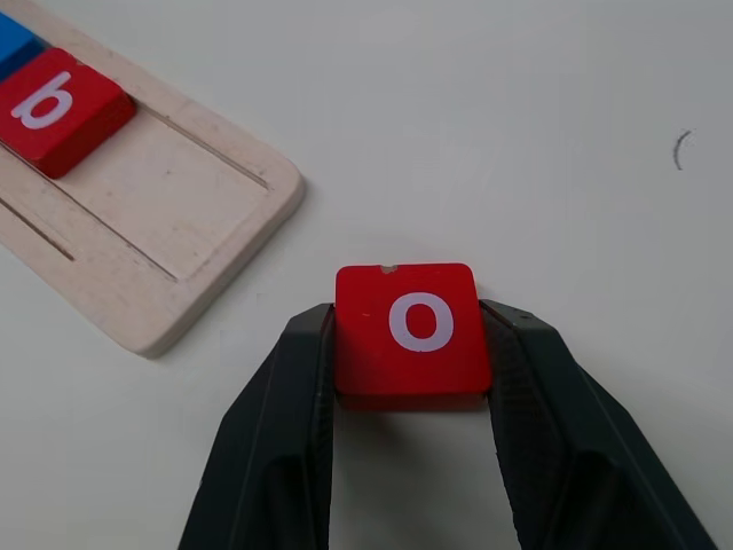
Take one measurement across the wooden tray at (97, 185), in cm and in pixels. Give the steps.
Physical span ≈ 7.0 cm
Opposite edges: (41, 276), (161, 82)
Span in the image = √((161 - 41)² + (276 - 82)²) = 228 px
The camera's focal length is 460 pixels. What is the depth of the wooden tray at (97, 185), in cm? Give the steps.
Distance = focal length × physical span / span in the image = 460 × 7.0 / 228 = 14.1 cm
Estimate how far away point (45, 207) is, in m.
0.133
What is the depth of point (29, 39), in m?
0.146
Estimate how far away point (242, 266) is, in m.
0.126
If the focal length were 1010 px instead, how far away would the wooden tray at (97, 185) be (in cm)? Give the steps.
Distance = focal length × physical span / span in the image = 1010 × 7.0 / 228 = 31.0 cm
